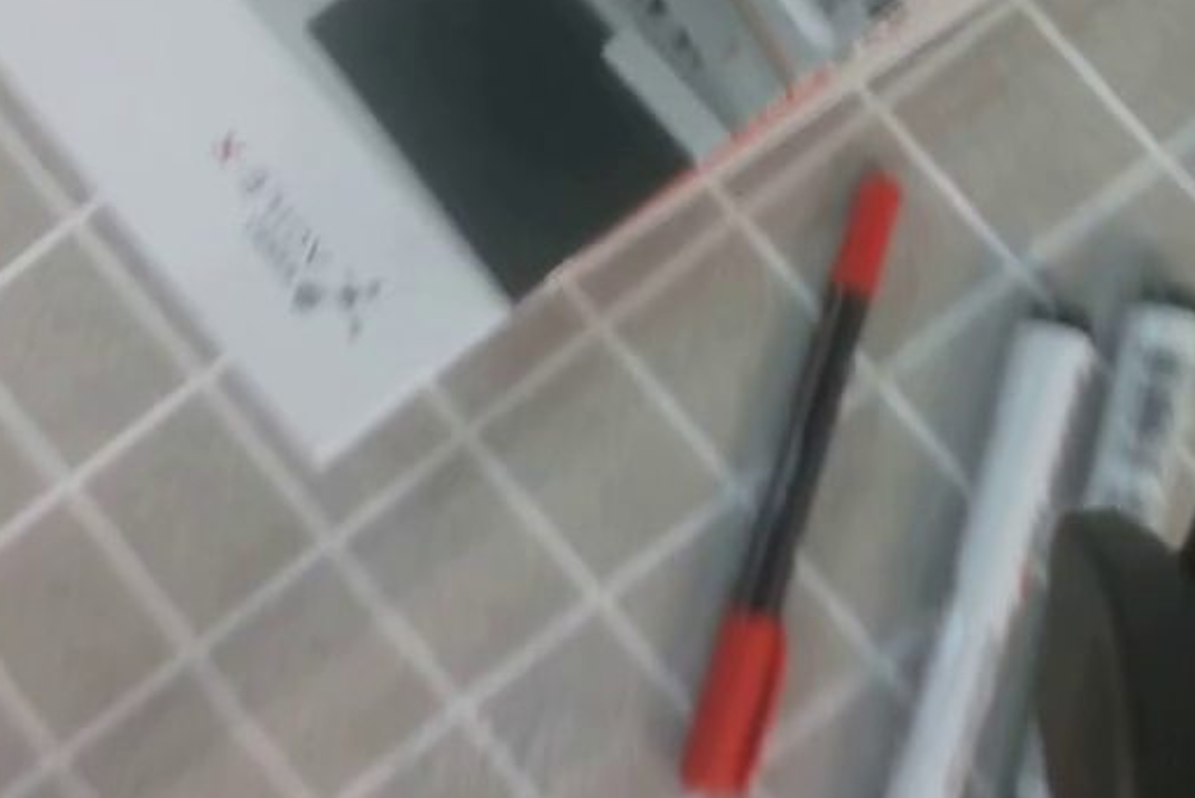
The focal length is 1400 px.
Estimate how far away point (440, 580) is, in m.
0.31
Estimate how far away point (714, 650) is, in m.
0.30
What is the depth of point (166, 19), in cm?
30.0
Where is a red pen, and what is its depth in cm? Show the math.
Pixel: (791, 508)
Edge pixels: (708, 797), (893, 179)
Span in pixels = √((893 − 708)² + (797 − 179)²) = 645 px
Real span ≈ 13.6 cm
Depth = focal length × real span ÷ span in pixels = 1400 × 13.6 ÷ 645 = 29.5 cm
